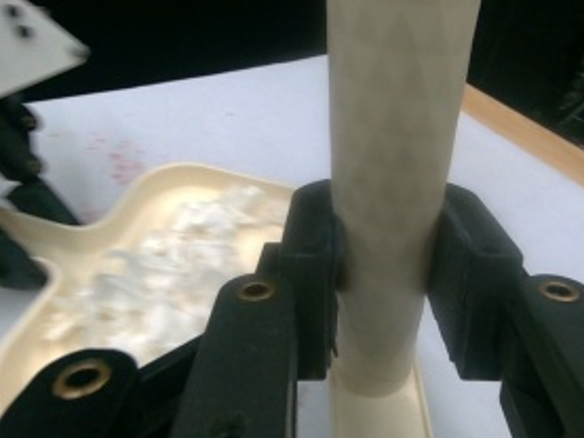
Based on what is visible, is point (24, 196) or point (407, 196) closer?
point (407, 196)

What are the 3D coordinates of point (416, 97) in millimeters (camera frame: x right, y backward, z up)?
(20, -70, 19)

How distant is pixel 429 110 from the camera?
7.1 cm

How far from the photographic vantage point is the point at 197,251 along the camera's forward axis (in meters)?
0.26

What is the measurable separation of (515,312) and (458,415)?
162mm

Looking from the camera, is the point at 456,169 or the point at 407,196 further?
the point at 456,169

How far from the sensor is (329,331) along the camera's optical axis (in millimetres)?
83

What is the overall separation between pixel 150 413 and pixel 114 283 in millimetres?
194

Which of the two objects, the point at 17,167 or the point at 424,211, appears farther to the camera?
the point at 17,167

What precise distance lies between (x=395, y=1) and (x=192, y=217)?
0.23 m

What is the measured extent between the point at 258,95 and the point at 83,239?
219 mm

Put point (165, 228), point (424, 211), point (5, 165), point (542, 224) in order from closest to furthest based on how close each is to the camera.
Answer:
point (424, 211)
point (5, 165)
point (165, 228)
point (542, 224)

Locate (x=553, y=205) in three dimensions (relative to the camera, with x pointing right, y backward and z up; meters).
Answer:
(0.202, -0.333, 0.010)

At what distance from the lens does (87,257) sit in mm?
259

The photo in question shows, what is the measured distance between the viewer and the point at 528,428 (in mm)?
65

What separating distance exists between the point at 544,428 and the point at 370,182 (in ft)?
0.15

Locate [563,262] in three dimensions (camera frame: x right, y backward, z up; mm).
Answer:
(181, -287, -29)

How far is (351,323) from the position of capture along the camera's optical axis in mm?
109

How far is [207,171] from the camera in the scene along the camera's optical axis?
11.71 inches

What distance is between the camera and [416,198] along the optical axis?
0.08 metres

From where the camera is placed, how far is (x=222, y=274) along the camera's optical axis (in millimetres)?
250

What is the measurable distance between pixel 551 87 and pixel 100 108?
147.6 centimetres

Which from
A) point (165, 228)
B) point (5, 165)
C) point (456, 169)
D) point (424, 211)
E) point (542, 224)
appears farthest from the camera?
point (456, 169)
